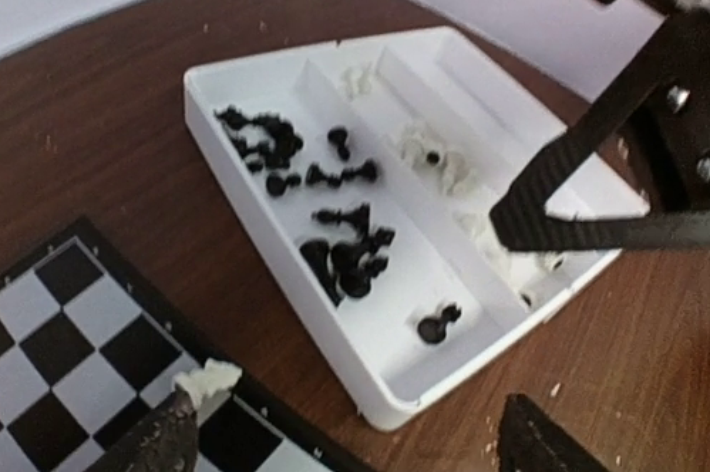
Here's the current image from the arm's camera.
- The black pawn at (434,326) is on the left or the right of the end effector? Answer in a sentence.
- Horizontally, the black pawn at (434,326) is offset from the gripper to the right.
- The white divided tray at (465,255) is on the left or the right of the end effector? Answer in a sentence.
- Horizontally, the white divided tray at (465,255) is offset from the gripper to the right.
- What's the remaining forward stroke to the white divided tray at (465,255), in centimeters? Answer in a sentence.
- Depth-wise, along the approach, the white divided tray at (465,255) lies in front of the fingers by 17.8 centimeters.
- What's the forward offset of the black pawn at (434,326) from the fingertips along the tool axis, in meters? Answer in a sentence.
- Ignoring sideways offset, the black pawn at (434,326) is ahead of the fingertips along the approach axis by 0.134 meters.
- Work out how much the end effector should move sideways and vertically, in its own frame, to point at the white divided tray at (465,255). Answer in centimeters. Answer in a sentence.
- The in-plane displacement from the gripper axis to the white divided tray at (465,255) amounts to 7.2 centimeters right and 7.8 centimeters down.
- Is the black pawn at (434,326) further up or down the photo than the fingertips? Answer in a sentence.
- In the photo, the black pawn at (434,326) appears further up.
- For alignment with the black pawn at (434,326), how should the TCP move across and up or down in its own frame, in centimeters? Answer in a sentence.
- To center the black pawn at (434,326) on the tool axis, the gripper moves 4.8 centimeters right and 9.6 centimeters down.
